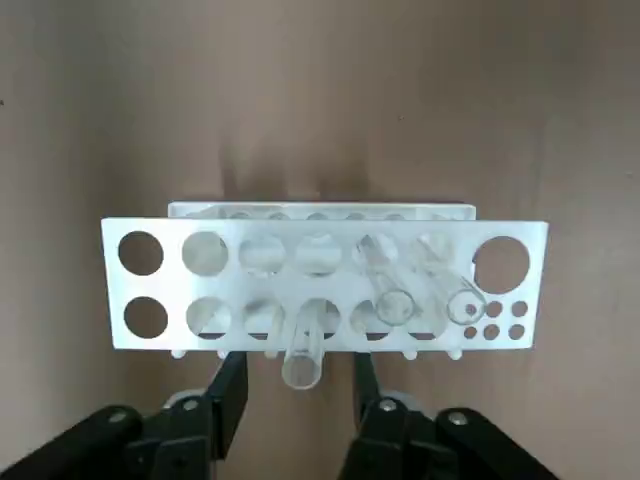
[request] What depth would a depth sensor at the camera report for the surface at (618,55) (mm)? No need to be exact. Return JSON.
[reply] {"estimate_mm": 265}
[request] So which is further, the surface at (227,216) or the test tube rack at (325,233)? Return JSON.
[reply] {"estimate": "surface at (227,216)"}
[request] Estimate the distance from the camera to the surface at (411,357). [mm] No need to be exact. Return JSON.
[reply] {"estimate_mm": 226}
